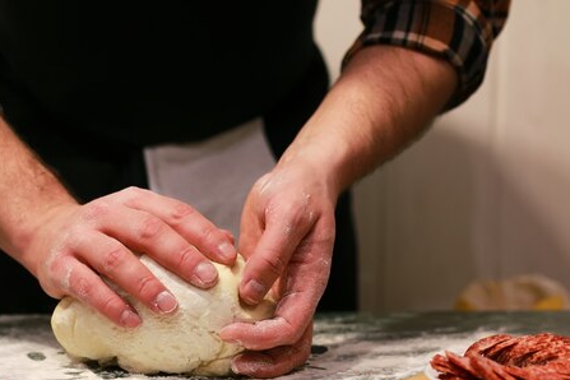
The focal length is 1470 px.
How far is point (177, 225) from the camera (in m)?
1.200
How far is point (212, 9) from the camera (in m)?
1.485
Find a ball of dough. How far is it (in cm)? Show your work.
Position in the image: (163, 332)
Edges: (59, 339), (270, 314)
Size in pixels = sqrt((270 - 59)^2 + (339 - 314)^2) = 212 px
Physical size ≈ 17.4 cm
Depth = focal length * physical size / size in pixels = 1470 * 17.4 / 212 = 120.7 cm
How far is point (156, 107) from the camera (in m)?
1.546
